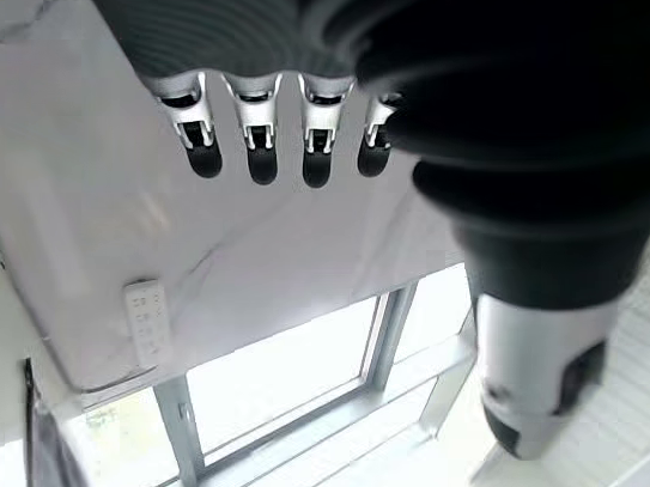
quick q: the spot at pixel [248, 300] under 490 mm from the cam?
No
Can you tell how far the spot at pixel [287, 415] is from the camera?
Close to 198.0 cm.
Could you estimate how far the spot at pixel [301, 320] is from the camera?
Somewhere near 104.7 cm.
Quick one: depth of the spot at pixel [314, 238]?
92.4 cm from the camera.
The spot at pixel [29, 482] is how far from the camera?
Estimated at 37.2 cm.
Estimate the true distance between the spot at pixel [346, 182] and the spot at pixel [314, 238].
~15.6 cm
